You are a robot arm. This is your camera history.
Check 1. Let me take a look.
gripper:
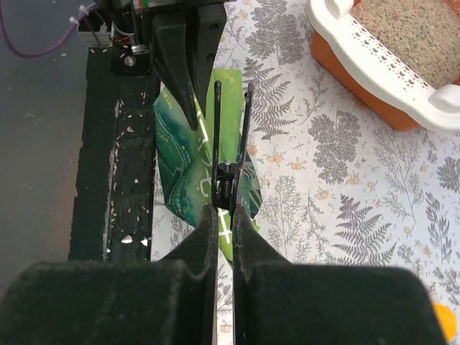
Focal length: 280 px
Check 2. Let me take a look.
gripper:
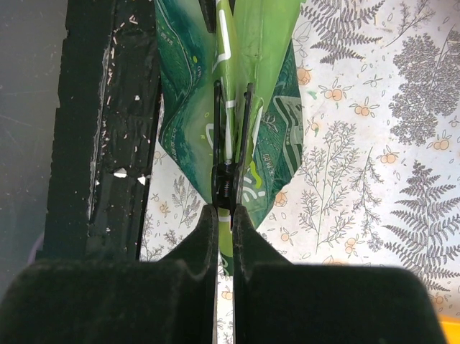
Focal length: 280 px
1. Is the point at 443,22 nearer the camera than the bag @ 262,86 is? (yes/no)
No.
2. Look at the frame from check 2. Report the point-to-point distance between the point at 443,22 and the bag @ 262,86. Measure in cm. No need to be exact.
Close to 26 centimeters.
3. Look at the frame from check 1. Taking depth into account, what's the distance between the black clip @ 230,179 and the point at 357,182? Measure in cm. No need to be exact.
Around 37 centimeters, point to point.
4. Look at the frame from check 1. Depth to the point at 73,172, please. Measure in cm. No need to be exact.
45 centimeters or so.
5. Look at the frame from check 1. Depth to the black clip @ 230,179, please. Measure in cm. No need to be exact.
Somewhere near 14 centimeters.
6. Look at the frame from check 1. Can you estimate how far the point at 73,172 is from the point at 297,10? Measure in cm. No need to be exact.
Close to 49 centimeters.
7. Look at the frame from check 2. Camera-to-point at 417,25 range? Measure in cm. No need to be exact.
I'd say 30 centimeters.
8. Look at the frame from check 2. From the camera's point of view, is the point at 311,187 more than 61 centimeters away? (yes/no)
No.
